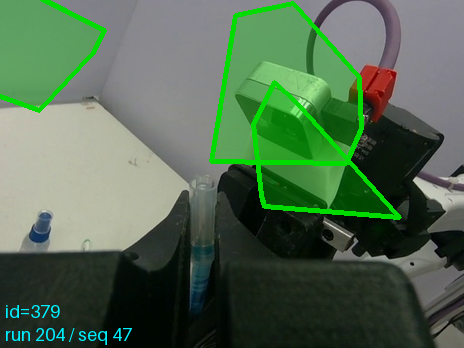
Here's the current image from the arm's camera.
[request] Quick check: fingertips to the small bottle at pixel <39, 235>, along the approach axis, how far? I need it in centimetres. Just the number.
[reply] 10.0
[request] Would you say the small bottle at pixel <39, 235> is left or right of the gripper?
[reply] left
